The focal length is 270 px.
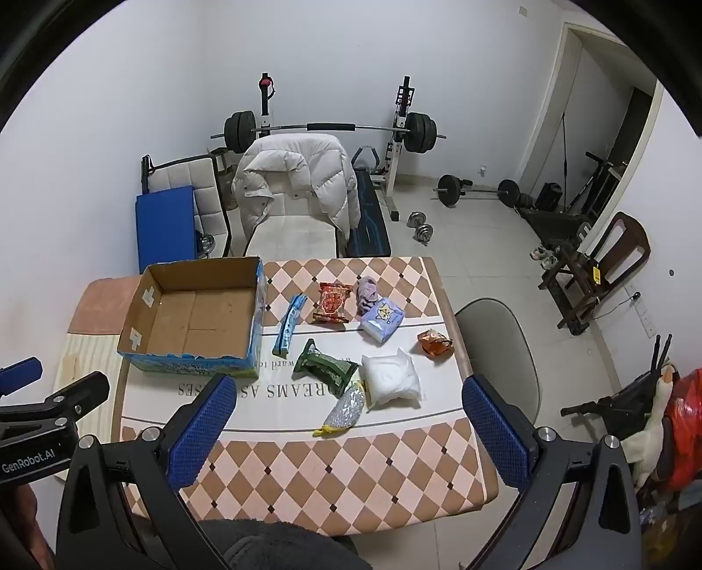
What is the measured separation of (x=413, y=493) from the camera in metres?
0.416

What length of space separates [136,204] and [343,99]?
65.19 inches

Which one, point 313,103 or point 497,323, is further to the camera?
point 313,103

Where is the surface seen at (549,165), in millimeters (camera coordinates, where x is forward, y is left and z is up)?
(2115, -2222, 1476)

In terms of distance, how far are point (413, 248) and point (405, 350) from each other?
1.381m

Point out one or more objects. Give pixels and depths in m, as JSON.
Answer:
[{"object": "open cardboard box", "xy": [197, 319], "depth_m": 0.604}, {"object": "orange wrapper", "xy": [434, 342], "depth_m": 0.578}, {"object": "pale blue tissue pack", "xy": [383, 323], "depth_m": 0.613}, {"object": "grey chair", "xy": [504, 350], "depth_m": 0.524}, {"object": "purple cloth", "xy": [367, 292], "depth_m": 0.649}, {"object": "checked table", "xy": [306, 473], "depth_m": 0.434}]

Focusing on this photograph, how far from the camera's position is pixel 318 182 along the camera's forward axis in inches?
46.38

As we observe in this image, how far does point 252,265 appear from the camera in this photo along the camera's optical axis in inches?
24.01

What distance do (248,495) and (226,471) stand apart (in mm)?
66

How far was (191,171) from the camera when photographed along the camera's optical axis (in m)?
0.984

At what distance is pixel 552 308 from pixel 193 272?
219.2 cm

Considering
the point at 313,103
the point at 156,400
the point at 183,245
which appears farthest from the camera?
the point at 313,103

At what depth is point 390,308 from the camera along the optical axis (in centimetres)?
63.4

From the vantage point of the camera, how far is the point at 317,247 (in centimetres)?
120.6

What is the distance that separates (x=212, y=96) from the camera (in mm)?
1456

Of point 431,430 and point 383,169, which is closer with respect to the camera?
point 431,430

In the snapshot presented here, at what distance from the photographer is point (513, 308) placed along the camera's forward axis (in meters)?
1.610

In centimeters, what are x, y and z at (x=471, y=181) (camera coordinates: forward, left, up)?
(236.7, -124.9, 118.6)
